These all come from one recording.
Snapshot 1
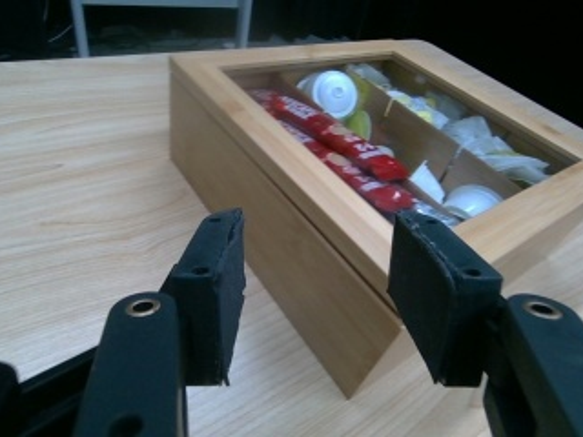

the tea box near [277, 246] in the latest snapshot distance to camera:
223 millimetres
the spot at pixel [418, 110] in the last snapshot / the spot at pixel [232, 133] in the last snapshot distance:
191 millimetres
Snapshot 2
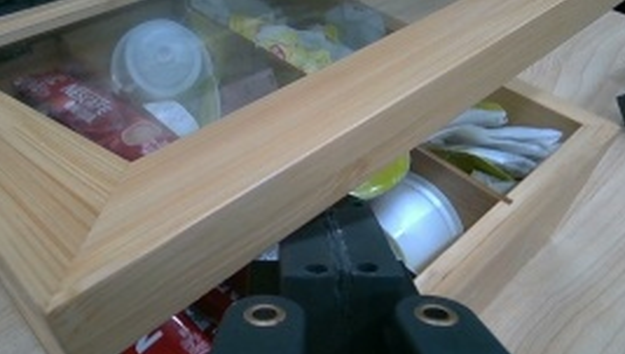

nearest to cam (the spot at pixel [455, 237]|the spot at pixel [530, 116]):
The spot at pixel [455, 237]
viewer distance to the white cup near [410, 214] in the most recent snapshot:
204 millimetres
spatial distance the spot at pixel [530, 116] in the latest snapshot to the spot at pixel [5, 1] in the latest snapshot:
2052 millimetres
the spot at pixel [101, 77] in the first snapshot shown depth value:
392 millimetres
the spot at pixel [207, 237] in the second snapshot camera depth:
74 millimetres
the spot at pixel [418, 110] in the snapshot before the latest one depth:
344 millimetres
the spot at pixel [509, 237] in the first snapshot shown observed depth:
188 millimetres
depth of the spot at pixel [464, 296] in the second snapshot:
177 millimetres
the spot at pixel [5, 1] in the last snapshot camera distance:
1780 millimetres
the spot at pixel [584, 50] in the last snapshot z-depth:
442 millimetres
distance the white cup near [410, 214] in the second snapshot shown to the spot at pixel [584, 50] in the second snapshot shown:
323 millimetres
